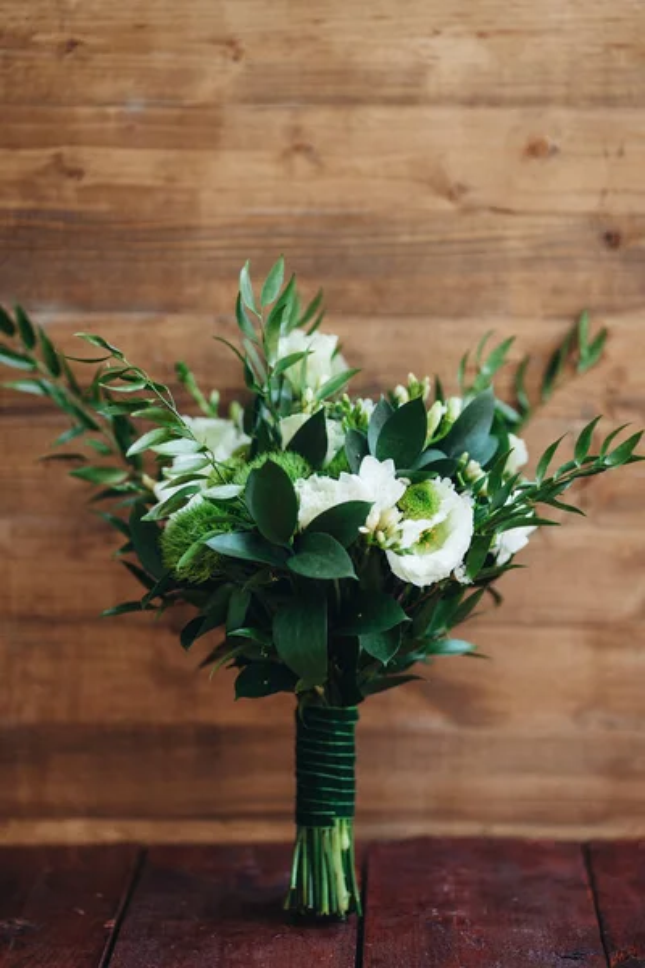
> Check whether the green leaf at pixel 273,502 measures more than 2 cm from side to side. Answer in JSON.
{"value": true}
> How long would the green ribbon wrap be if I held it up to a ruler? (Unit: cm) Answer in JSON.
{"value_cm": 8.6}
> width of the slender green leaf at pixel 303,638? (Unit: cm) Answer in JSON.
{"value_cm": 3.4}
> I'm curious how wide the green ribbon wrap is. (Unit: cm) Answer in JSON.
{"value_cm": 4.2}
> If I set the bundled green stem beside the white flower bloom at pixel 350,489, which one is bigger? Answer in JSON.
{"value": "bundled green stem"}
